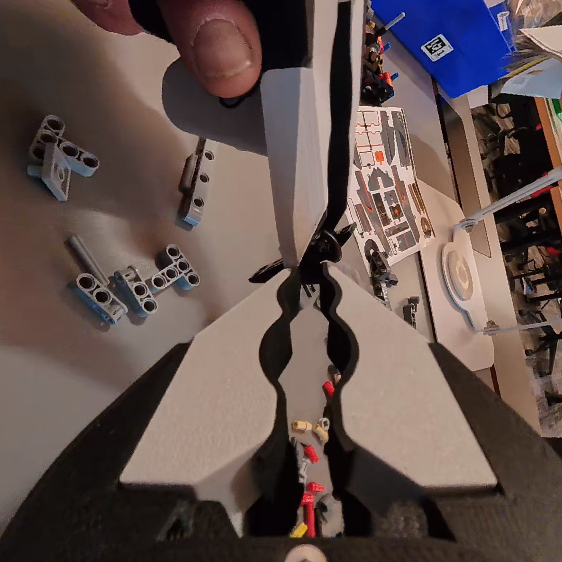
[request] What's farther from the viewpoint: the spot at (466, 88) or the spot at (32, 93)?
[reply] The spot at (466, 88)
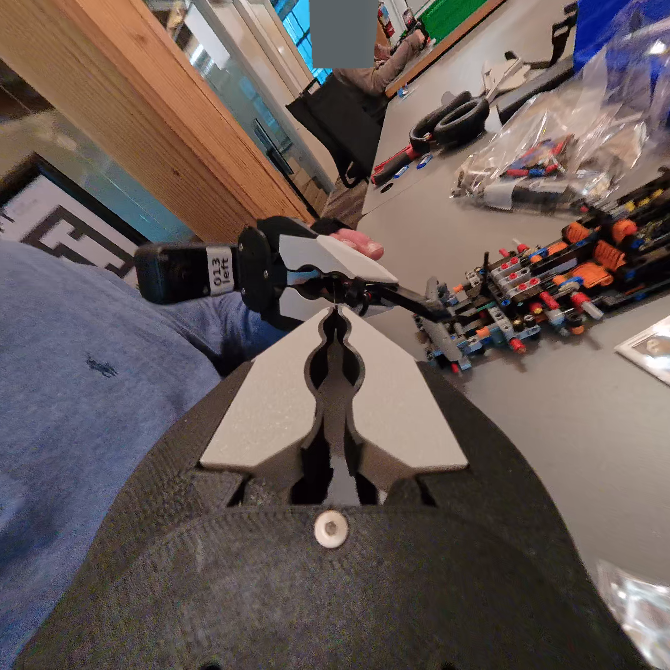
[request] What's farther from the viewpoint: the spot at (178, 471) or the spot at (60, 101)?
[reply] The spot at (60, 101)
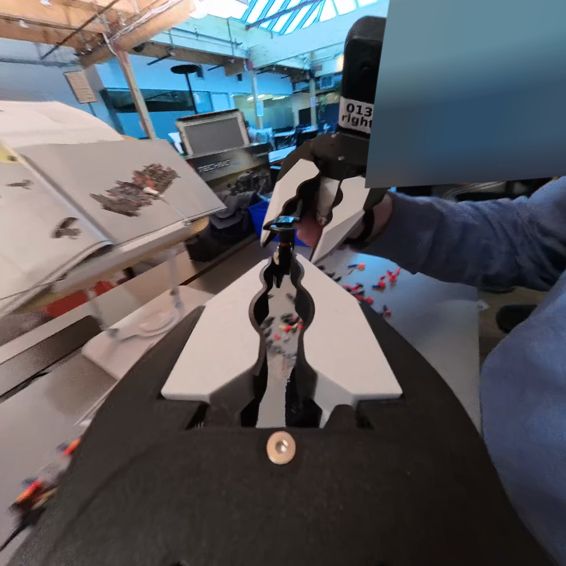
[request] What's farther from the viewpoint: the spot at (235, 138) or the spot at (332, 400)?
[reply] The spot at (235, 138)
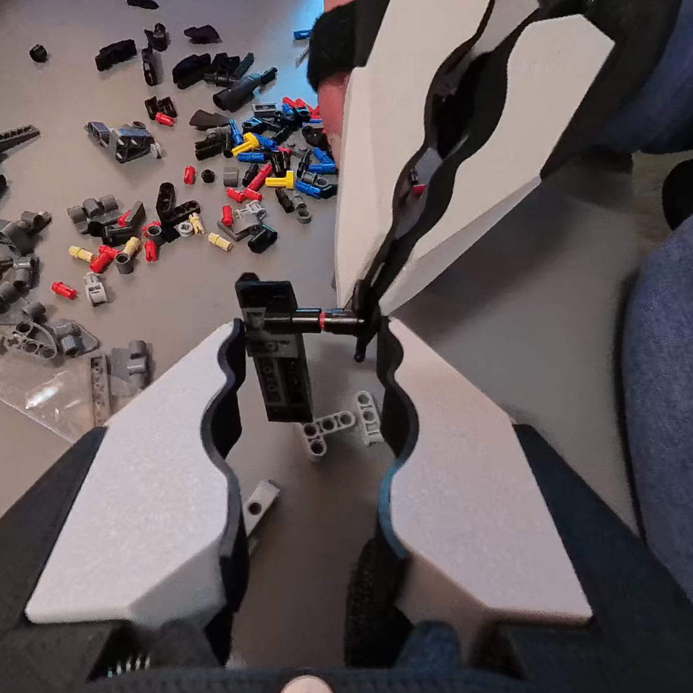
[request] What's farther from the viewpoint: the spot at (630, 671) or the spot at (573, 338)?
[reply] The spot at (573, 338)
